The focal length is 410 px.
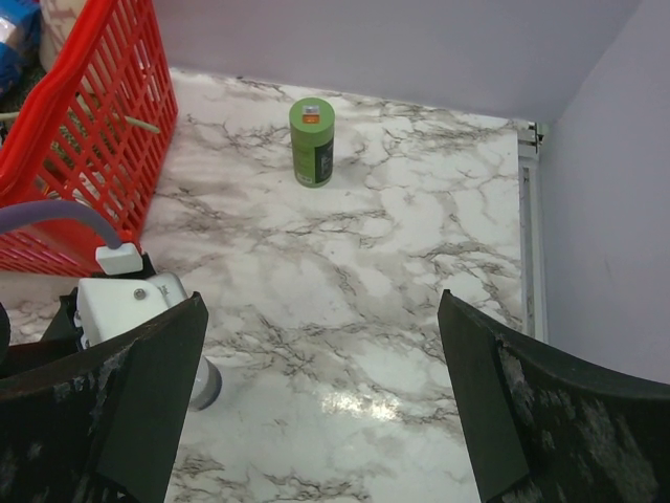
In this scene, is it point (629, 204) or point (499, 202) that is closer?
point (629, 204)

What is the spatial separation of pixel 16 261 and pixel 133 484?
0.418m

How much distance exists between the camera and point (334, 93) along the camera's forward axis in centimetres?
59.9

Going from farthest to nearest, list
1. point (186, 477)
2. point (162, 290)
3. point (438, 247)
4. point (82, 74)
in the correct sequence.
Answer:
point (438, 247) → point (186, 477) → point (82, 74) → point (162, 290)

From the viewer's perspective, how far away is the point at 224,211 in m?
0.511

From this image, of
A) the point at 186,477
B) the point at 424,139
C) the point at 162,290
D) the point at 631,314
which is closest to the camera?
the point at 162,290

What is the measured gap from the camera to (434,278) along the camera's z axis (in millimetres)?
485

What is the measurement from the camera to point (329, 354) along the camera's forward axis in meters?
0.444

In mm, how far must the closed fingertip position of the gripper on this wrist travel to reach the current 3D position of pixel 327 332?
312

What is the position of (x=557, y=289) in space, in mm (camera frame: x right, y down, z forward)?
(265, 43, 493)

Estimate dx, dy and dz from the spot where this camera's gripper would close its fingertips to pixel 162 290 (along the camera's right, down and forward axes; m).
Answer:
(-0.086, 0.000, 0.067)

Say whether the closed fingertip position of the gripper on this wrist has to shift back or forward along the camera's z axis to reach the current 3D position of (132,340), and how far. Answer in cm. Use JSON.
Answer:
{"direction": "back", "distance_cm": 4.6}

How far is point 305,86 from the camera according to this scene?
60.1 centimetres

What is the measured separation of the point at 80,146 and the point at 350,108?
0.360 meters

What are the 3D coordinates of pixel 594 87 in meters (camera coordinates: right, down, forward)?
(0.311, -0.201, 0.492)

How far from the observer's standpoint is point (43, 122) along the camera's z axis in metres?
0.265

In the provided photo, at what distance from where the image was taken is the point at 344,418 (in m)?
0.418

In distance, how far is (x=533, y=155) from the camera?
1.925 ft

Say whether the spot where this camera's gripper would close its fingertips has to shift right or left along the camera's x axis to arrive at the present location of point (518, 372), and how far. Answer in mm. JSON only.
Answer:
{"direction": "right", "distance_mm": 44}

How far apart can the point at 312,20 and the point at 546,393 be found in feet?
1.766

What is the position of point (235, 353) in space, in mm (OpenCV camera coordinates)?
(-110, 107, 441)

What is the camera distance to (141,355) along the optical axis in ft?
0.333

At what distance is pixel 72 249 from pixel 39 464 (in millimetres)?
344

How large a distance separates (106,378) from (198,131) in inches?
20.90

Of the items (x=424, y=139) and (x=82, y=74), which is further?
(x=424, y=139)

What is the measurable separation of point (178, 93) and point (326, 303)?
376mm

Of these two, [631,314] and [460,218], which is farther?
[460,218]
